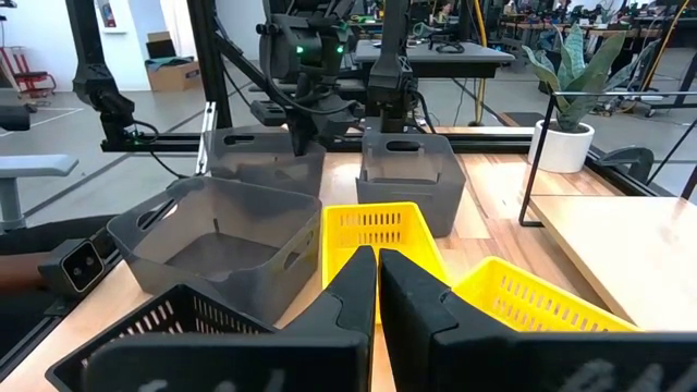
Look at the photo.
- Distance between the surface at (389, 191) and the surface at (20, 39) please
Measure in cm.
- 519.6 centimeters
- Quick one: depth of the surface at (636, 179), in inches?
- 23.9 inches
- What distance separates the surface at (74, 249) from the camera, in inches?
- 14.2 inches
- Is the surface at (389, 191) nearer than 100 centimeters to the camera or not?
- yep
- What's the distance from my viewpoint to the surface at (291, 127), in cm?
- 48.3 centimeters
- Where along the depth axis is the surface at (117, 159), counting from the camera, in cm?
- 276.7 centimeters
